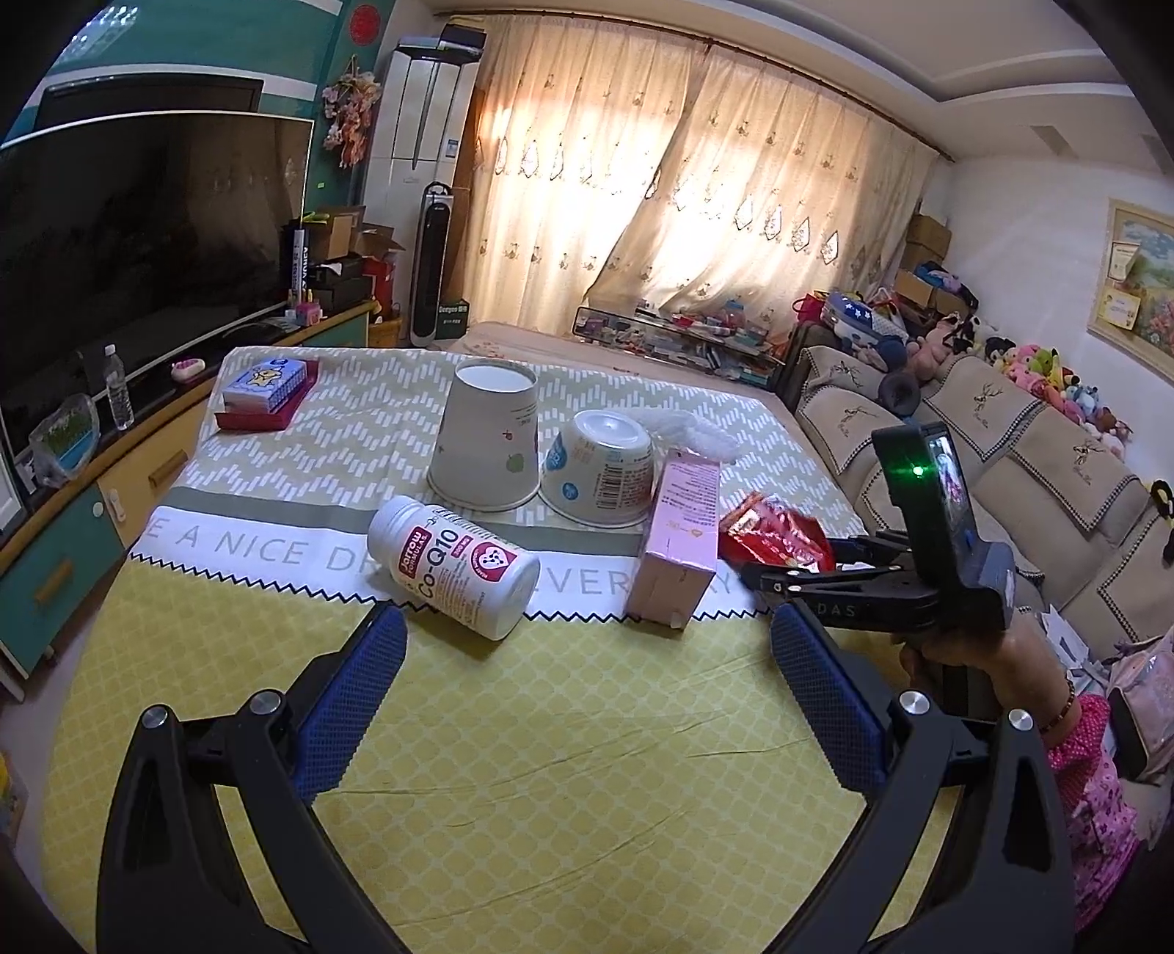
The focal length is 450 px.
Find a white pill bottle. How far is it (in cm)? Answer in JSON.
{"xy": [452, 566], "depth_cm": 19.6}
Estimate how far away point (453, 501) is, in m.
0.293
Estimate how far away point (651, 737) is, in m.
0.186
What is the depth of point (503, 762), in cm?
16.2
